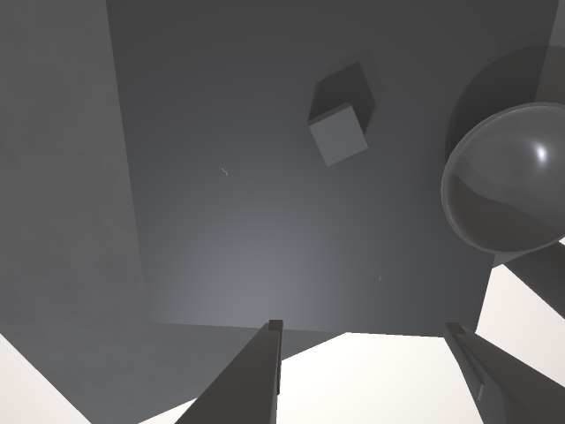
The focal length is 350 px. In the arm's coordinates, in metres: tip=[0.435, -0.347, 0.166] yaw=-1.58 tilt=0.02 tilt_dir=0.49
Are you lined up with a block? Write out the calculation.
Block: at (338, 134)
Going straight down, the gripper lands at: (327, 182)
Gap right in the image ≈ 0.006 m
Gap up in the image ≈ 0.053 m
Image right, in the arm's axes = (cos(yaw), sin(yaw)) = (cos(-1.58), sin(-1.58)) = (-0.009, -1.000)
Image up, in the arm's axes = (-sin(yaw), cos(yaw)) = (1.000, -0.009)
Move = gap right * image right + gap up * image up = 0.006 * (-0.009, -1.000) + 0.053 * (1.000, -0.009) = (0.053, -0.006) m
Goal = tip + move = (0.435, -0.347) + (0.053, -0.006) = (0.488, -0.353) m
Length of the move = sqrt(0.053^2 + (-0.006)^2) = 0.053 m
Lined up (within 0.02 m)? 0.053 >= 0.02, so no
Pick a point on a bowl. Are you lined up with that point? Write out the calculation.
Bowl: at (509, 181)
Going straight down, the gripper lands at: (327, 182)
Gap right in the image ≈ 0.178 m
Gap up in the image ≈ 0.003 m
Image right, in the arm's axes = (cos(yaw), sin(yaw)) = (cos(-1.58), sin(-1.58)) = (-0.009, -1.000)
Image up, in the arm's axes = (-sin(yaw), cos(yaw)) = (1.000, -0.009)
Move = gap right * image right + gap up * image up = 0.178 * (-0.009, -1.000) + 0.003 * (1.000, -0.009) = (0.001, -0.178) m
Goal = tip + move = (0.435, -0.347) + (0.001, -0.178) = (0.436, -0.525) m
Length of the move = sqrt(0.001^2 + (-0.178)^2) = 0.178 m
Lined up (within 0.02 m)? 0.178 >= 0.02, so no
